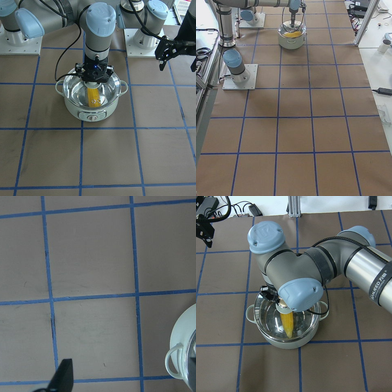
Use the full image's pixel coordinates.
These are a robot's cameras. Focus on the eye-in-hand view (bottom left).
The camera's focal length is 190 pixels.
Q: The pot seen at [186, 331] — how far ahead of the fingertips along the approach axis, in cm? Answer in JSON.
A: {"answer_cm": 24.8}
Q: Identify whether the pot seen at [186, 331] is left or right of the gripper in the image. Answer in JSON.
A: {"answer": "right"}
